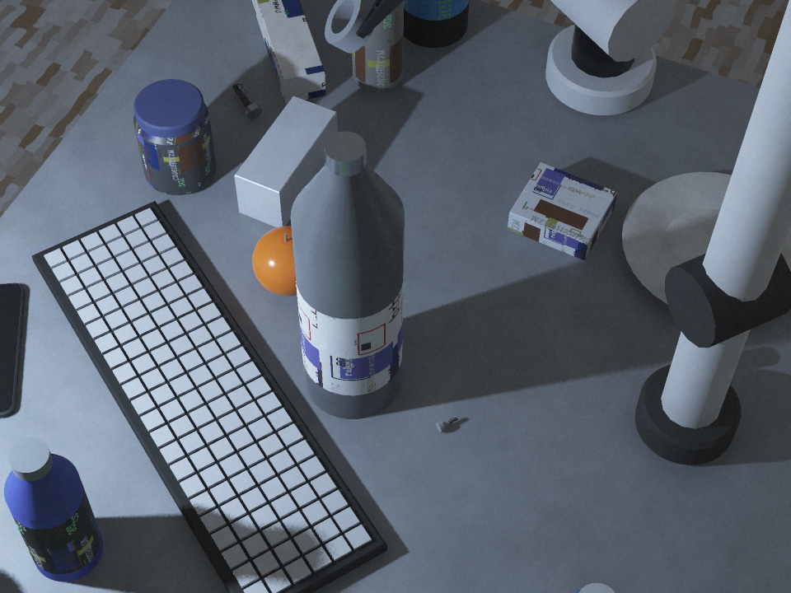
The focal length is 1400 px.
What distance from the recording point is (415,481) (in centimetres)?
120.6

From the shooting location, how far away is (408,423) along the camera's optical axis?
1.240 m

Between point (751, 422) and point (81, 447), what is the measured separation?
23.24 inches

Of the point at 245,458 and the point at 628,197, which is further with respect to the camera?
the point at 628,197

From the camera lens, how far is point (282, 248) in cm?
127.8

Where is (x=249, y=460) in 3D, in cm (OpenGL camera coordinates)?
(-12.5, -14.1, -119.8)

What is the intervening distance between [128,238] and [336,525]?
0.365 m

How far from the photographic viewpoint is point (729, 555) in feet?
3.829

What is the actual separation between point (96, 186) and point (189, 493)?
374 mm

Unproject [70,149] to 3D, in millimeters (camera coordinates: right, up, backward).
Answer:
(-331, 150, -1427)

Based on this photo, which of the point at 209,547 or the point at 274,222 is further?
the point at 274,222

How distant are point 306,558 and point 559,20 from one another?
1.562 metres

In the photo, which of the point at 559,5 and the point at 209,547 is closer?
the point at 209,547

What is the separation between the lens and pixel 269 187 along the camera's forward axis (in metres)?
1.325

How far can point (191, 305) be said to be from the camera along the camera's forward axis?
1296 mm

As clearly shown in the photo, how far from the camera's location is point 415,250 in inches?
53.27

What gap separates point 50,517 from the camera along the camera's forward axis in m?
1.061
